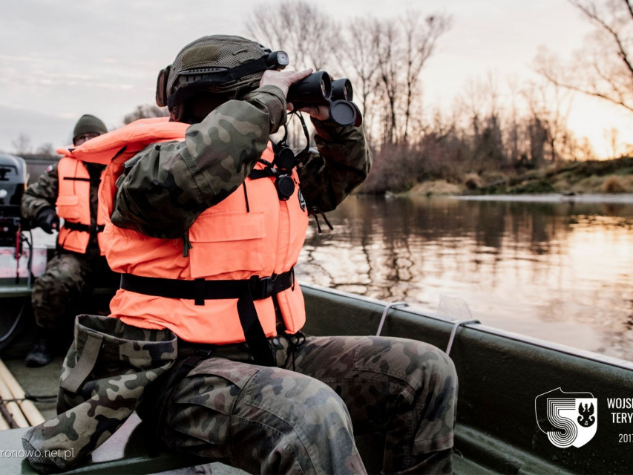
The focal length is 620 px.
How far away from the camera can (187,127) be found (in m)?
1.74

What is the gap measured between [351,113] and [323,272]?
7.18 meters

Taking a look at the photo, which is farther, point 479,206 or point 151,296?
point 479,206

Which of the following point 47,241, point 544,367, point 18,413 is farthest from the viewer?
point 47,241

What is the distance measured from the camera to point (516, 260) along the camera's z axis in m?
9.20

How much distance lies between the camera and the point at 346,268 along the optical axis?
9.32 metres

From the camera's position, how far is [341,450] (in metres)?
1.34

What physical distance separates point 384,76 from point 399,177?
6157 mm

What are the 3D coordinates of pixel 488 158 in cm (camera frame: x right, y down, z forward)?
(1013, -465, 3632)

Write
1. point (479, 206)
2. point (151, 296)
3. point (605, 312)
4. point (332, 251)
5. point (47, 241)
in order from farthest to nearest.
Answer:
point (479, 206) > point (47, 241) > point (332, 251) > point (605, 312) > point (151, 296)

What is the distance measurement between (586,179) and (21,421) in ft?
94.8

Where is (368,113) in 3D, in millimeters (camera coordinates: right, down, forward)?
(3008, -7150, 35856)

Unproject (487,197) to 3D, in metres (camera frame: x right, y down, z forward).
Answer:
(8.01, -1.87, 29.00)

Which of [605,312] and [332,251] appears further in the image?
[332,251]

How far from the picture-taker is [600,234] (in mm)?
12078

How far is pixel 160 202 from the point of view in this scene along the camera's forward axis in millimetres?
1484

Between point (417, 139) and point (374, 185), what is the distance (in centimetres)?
392

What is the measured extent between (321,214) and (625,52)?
2915cm

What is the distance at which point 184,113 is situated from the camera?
71.8 inches

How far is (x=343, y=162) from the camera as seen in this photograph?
2.08 m

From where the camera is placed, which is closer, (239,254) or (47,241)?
(239,254)

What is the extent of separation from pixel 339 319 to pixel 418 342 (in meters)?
1.22

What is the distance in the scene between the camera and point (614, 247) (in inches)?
403
